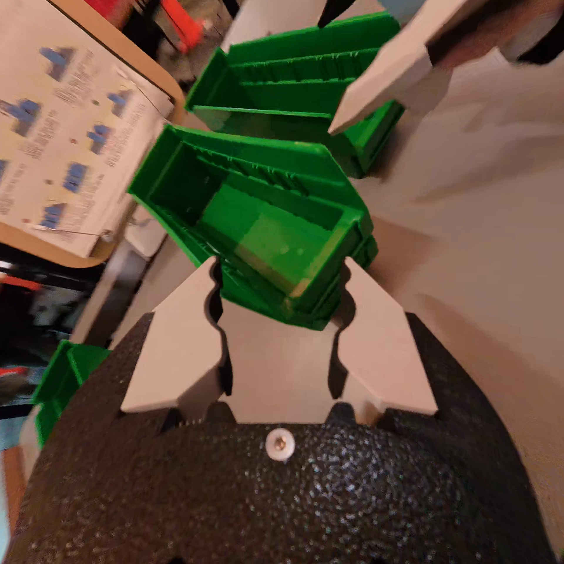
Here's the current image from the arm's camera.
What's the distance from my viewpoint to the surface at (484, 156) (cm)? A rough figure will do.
23 centimetres or so.
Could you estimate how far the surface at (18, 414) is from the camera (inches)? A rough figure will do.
Maybe 69 inches.
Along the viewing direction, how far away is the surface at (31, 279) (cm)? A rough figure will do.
131 centimetres, roughly.
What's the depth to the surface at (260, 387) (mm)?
That's 278 millimetres.
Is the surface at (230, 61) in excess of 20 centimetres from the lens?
yes
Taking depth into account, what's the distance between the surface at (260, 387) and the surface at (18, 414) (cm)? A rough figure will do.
Around 257 centimetres, point to point.
